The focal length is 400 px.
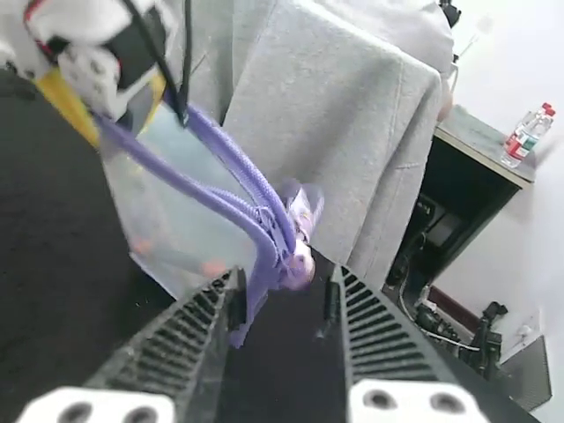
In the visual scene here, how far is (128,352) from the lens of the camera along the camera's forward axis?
0.289ft

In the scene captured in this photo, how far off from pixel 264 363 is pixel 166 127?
0.711 ft

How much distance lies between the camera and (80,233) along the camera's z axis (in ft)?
1.197

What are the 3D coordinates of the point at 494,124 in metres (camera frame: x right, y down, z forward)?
(0.862, -0.334, 1.591)

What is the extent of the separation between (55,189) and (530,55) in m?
1.668

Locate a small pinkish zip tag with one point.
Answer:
(300, 256)

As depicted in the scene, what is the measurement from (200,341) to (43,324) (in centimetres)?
25.4

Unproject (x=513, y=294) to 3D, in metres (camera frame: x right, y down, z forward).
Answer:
(0.886, 0.322, 1.505)

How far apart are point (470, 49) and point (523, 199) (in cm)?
64.6

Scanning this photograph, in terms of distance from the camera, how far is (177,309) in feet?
0.341

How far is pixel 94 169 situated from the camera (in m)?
0.433

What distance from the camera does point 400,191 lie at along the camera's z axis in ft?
1.956

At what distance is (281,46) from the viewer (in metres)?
0.557

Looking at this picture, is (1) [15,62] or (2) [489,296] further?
(2) [489,296]

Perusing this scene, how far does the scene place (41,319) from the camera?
29.5 centimetres

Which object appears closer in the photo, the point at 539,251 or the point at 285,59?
the point at 285,59

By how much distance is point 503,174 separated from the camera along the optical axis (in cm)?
131.0

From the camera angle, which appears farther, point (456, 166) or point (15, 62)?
point (456, 166)
